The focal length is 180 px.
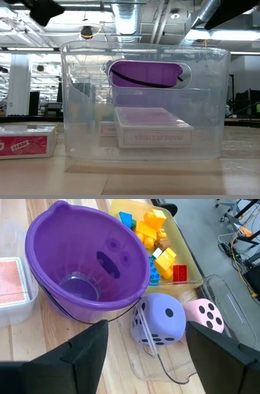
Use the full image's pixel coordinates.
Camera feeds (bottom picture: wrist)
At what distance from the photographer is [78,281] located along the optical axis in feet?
1.159

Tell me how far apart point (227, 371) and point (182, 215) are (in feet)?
9.661

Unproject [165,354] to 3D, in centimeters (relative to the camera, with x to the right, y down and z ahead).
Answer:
(7.3, 12.1, 36.8)

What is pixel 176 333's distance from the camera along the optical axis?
0.305m

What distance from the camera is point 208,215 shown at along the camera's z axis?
3026 millimetres

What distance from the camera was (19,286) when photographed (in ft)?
0.923

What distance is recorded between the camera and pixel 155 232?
0.497m

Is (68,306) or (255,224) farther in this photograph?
(255,224)

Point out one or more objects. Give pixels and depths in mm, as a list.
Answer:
- purple die (158,321): 295 mm
- purple cup (88,258): 338 mm

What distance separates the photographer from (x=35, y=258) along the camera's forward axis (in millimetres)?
196

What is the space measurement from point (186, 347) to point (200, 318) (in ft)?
0.306

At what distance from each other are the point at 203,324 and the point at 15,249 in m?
0.386

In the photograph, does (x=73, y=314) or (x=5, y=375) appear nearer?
(x=5, y=375)

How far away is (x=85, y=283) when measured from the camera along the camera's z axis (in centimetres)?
35.9

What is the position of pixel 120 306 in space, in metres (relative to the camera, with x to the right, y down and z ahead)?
(-0.012, 0.013, 0.216)

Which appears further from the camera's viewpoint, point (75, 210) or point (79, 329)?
point (79, 329)

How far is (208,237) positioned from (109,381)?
288.1cm

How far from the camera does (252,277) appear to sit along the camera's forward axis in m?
2.493
